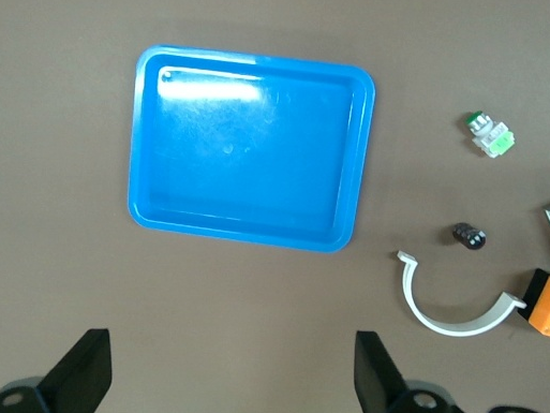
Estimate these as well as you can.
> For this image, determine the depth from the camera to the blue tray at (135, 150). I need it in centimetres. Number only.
59.7
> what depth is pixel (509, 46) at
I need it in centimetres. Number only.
57.6
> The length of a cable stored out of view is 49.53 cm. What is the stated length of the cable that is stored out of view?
49.53 cm.
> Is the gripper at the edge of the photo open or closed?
It is open.
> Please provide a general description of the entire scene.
A shallow blue tray with rounded corners rests empty on a plain greyish-brown surface. To its right lie a small white and green component, a small black cylindrical object, a curved white piece, and an orange and black object cut off by the edge of the frame. Dark gripper fingers are visible along the bottom of the photo.
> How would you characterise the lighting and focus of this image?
Evenly lit and reasonably sharp.
